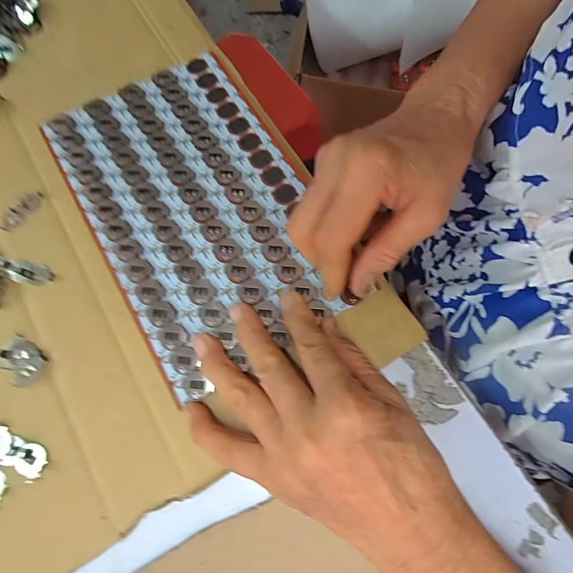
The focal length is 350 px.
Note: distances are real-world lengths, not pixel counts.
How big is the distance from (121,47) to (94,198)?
0.503ft

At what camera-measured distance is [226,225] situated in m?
0.257

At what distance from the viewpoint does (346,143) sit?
0.183 m

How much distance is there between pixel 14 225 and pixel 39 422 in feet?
0.470

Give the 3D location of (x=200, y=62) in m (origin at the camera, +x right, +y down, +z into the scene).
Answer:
(-0.074, -0.192, 0.301)

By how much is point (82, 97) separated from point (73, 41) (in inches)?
2.42

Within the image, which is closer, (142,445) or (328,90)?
(142,445)

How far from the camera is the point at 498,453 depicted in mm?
219

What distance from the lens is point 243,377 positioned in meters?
0.207

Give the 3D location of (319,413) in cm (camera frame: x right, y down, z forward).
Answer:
(1.6, 6.2, 17.2)

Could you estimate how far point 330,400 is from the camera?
17.1 centimetres

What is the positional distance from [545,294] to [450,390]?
0.082 metres

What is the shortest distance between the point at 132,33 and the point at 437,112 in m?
0.280

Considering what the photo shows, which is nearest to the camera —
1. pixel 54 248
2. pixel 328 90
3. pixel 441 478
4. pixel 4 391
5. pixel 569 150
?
pixel 441 478

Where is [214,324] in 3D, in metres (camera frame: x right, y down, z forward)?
(-0.048, 0.025, 0.235)

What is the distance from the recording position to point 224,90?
0.962ft

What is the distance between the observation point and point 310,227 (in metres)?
0.204

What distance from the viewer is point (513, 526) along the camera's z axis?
0.686 ft

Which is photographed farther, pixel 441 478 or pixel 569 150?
pixel 569 150

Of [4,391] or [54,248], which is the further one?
[54,248]

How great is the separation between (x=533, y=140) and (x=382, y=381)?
0.169 m

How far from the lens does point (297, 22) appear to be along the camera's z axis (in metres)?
1.366

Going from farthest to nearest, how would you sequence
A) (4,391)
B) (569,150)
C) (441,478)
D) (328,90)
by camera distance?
(328,90)
(4,391)
(569,150)
(441,478)
